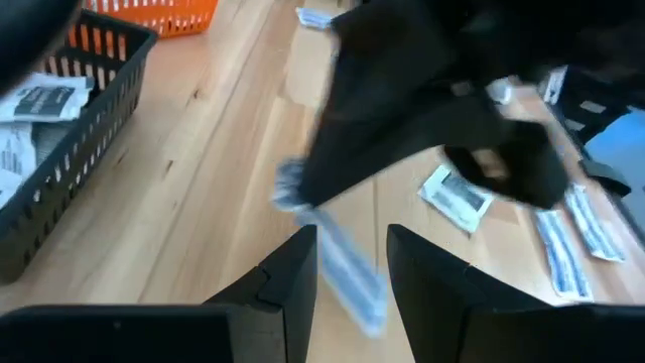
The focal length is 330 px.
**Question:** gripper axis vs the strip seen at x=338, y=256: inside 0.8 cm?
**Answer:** nope

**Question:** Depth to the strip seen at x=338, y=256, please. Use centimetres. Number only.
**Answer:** 13.7

